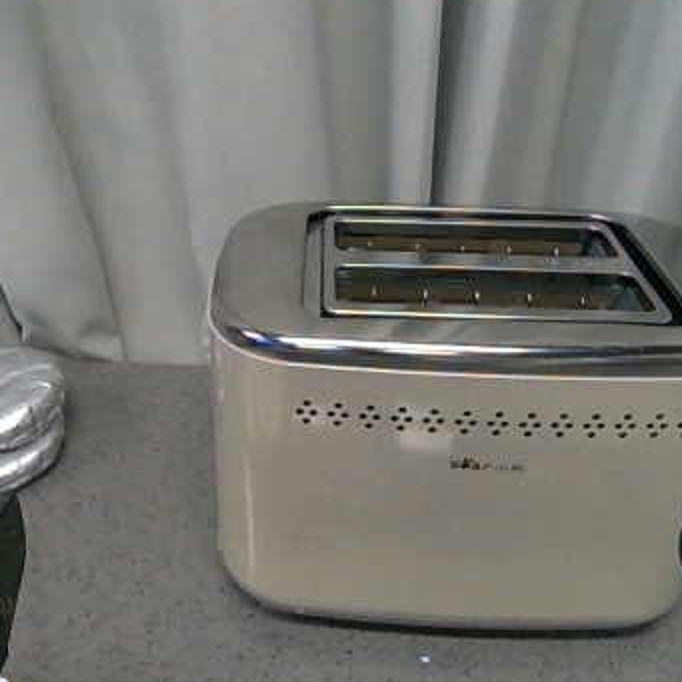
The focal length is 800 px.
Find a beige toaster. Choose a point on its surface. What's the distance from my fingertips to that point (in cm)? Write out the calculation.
Where the fingertips would meet: pixel (335, 513), depth ≈ 10.0 cm
Beige toaster: pixel (479, 407), depth ≈ 33.0 cm
Forward = object depth − fingertip depth = 33.0 − 10.0 = 23.0 cm
Right of the fingertips ≈ 7.7 cm
Down from the fingertips ≈ 0.7 cm
Total distance = √(forward² + right² + down²) = √(23.0² + 7.7² + 0.7²) = 24.3 cm
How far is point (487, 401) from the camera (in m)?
0.328
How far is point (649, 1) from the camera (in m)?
0.503
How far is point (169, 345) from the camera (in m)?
0.641
